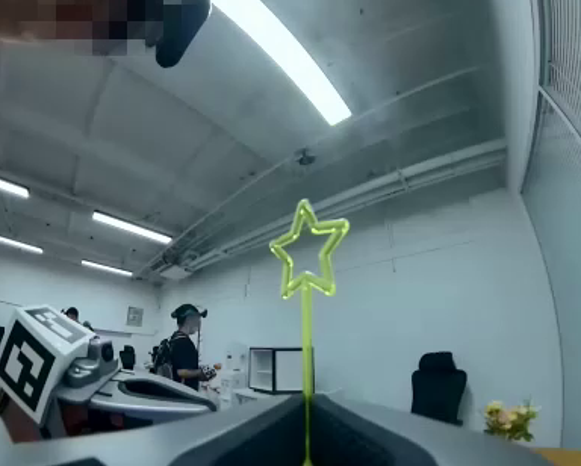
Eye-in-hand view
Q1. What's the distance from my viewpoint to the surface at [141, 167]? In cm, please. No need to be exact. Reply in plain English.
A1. Looking through the camera, the surface at [141, 167] is about 324 cm away.

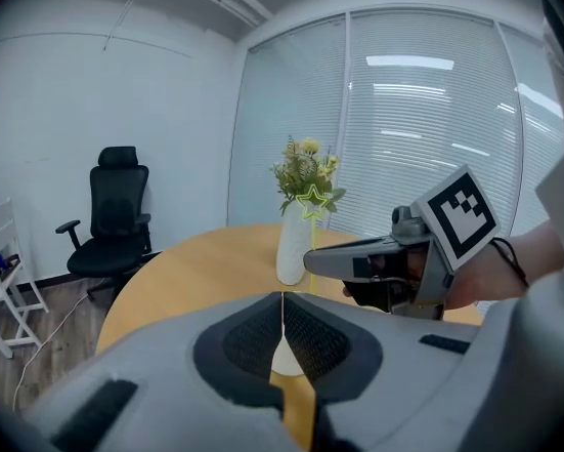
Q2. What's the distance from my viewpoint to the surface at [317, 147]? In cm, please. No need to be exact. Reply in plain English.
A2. Looking through the camera, the surface at [317, 147] is about 26 cm away.

